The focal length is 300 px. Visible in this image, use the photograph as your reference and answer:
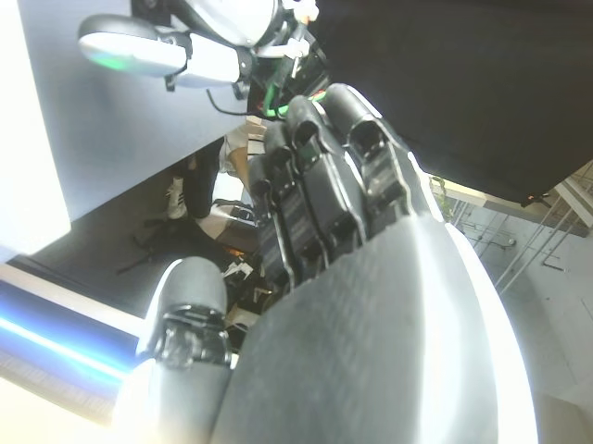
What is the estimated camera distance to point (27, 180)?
0.582ft

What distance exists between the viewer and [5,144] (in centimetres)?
15.5
